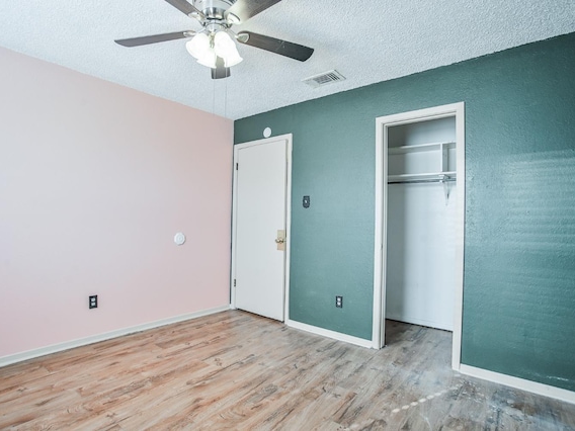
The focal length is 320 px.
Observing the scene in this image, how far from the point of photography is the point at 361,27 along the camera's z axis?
2145 mm

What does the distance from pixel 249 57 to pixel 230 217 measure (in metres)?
2.17

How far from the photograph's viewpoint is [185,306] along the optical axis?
3703mm

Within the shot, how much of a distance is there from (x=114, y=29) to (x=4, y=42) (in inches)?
39.0

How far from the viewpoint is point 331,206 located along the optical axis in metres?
3.32

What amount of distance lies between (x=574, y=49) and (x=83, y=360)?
4.35 m

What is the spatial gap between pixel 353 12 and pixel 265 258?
2677mm

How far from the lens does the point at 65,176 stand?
279 cm

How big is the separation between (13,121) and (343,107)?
2.90 meters

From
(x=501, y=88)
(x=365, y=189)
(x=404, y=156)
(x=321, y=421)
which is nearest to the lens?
(x=321, y=421)

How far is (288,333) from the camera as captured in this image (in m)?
3.37

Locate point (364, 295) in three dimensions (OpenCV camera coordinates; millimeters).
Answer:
(745, 776, 3068)

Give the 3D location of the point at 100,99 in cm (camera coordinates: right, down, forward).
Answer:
(-180, -111, 300)

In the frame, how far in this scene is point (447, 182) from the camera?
356cm

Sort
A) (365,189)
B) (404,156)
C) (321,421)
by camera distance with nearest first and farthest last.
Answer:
(321,421) < (365,189) < (404,156)

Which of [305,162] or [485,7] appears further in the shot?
[305,162]

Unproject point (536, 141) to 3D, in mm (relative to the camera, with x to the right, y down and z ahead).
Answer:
(1775, -532, 2298)

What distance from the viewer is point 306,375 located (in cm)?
246

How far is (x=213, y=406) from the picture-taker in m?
2.03

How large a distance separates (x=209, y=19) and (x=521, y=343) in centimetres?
298

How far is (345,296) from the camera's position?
3188 mm

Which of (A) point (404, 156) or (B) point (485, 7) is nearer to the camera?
(B) point (485, 7)
